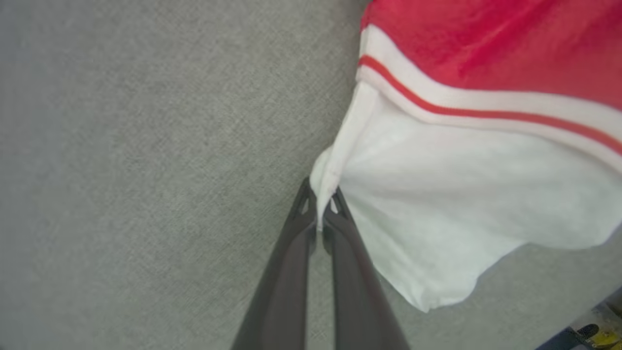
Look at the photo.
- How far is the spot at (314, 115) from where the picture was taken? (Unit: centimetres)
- ~11.7cm
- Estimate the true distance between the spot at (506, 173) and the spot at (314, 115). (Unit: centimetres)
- ~9.4cm
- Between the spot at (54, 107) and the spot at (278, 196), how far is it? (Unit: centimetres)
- ~15.2cm
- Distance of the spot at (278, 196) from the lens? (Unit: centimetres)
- ~12.7cm
